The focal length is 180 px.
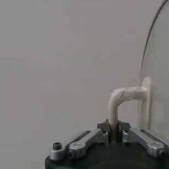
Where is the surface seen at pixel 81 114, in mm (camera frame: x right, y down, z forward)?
(-7, 86, 532)

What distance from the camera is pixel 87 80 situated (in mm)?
539

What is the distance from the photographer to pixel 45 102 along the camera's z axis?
0.550 meters

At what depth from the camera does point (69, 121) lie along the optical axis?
53.6 cm

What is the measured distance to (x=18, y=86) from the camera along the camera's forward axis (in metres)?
0.565

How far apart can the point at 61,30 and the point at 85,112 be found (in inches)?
10.20

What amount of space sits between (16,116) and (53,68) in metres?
0.180

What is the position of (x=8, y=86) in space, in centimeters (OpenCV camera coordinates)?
(-22.9, 0.6, 57.0)

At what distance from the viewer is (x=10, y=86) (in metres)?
0.569

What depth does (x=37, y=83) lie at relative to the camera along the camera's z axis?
55.8cm

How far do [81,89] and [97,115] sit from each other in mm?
91

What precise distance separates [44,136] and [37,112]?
0.241ft

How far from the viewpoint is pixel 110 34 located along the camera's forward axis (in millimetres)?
542

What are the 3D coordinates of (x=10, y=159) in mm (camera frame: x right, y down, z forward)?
(-213, 219, 549)

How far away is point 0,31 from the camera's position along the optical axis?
0.588 meters

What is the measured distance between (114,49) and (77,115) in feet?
0.739

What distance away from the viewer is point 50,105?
0.547 meters

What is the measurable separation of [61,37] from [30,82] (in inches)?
6.55
